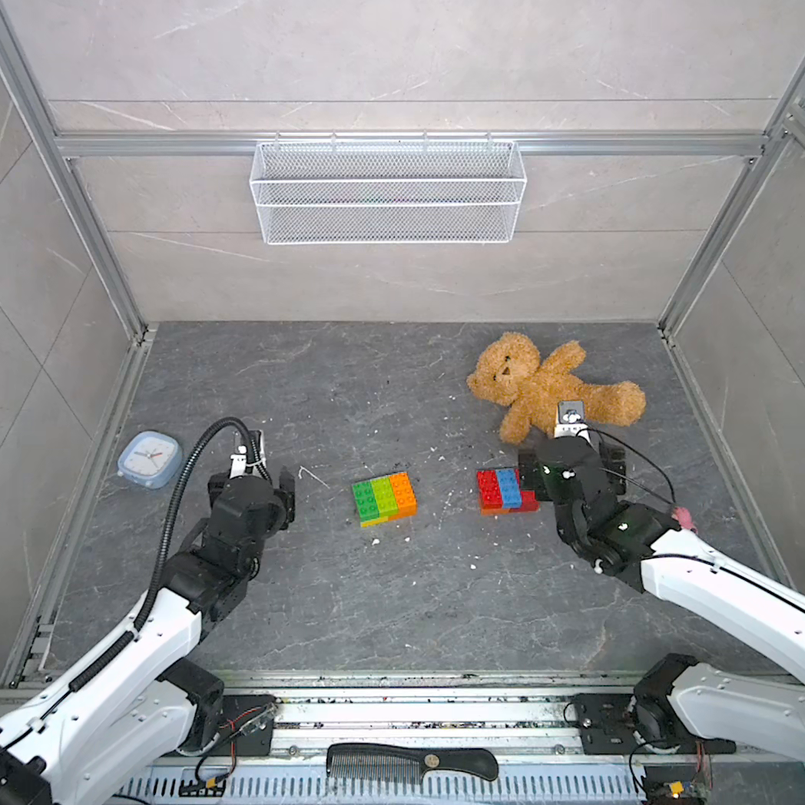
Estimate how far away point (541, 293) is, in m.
1.199
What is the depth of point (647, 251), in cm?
112.0
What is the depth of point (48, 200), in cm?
96.4
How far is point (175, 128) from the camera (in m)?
0.924
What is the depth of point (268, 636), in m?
0.827
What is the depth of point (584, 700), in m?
0.769
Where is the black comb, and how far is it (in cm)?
(346, 757), 72.3 cm
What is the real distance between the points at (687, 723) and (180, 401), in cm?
93.8
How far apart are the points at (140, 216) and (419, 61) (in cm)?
57.9
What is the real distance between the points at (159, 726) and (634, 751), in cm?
59.4
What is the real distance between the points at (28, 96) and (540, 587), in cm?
109.3
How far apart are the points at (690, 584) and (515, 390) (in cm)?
52.7
